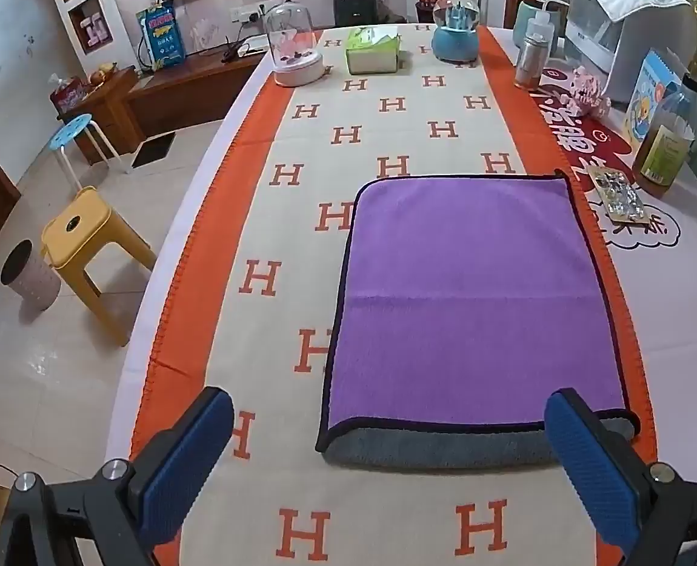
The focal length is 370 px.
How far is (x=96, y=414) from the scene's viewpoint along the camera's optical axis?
1.141 metres

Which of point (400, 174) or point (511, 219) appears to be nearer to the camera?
point (511, 219)

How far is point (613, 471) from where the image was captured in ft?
0.194

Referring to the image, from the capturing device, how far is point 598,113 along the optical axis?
0.503 meters

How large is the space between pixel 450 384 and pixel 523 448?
0.089 m

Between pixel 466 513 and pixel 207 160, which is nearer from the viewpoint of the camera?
pixel 466 513

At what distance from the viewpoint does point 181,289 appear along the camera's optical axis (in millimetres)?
422

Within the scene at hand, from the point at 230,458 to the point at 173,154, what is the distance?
2080mm

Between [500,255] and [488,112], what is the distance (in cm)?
31.2

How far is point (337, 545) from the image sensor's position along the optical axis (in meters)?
0.255

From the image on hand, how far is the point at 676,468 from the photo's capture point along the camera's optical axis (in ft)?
0.737

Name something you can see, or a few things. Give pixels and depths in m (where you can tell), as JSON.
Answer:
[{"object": "H-patterned cloth", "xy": [291, 215], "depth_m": 0.462}, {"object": "purple towel", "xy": [473, 300], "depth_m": 0.359}, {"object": "glass dome", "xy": [294, 48]}]

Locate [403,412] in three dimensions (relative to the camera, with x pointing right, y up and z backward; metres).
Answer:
(0.046, -0.113, -0.310)

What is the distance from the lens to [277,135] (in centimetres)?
57.0

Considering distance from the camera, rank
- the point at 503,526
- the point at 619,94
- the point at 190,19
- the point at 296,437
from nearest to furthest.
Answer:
the point at 503,526 → the point at 296,437 → the point at 619,94 → the point at 190,19

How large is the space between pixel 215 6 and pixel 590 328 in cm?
247.2

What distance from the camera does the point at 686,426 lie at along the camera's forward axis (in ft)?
0.800

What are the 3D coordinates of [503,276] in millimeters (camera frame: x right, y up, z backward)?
(163, 8, -370)
